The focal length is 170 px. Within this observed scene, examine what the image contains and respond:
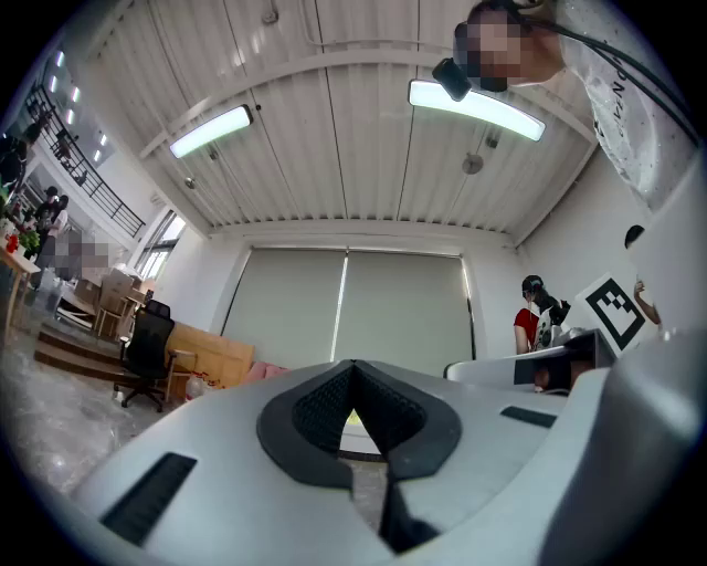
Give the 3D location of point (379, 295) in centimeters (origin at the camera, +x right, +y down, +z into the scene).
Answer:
(36.2, 19.5, 205.3)

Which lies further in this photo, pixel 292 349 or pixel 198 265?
pixel 198 265

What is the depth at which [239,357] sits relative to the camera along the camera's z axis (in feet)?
5.184

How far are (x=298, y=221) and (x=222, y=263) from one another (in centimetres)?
141.4

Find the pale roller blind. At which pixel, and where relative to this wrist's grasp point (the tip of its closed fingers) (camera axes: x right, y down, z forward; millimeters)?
(348, 305), offset (-31, 261, 1917)

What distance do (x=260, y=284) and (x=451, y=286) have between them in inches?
105.68

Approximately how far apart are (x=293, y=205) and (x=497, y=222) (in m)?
2.955

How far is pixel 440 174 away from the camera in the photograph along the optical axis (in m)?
1.489

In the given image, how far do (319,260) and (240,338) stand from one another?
1.551 m

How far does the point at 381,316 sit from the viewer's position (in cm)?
193.1

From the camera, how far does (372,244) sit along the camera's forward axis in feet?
7.571

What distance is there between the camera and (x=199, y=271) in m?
2.261

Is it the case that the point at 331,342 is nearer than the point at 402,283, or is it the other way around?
the point at 331,342

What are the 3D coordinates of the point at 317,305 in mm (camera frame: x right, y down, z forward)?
(-413, 322, 2061)

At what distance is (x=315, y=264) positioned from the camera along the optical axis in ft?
7.722

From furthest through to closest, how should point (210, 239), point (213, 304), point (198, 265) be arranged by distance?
1. point (210, 239)
2. point (198, 265)
3. point (213, 304)

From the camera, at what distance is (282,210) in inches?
89.17

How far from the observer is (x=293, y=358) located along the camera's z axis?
177.9 centimetres
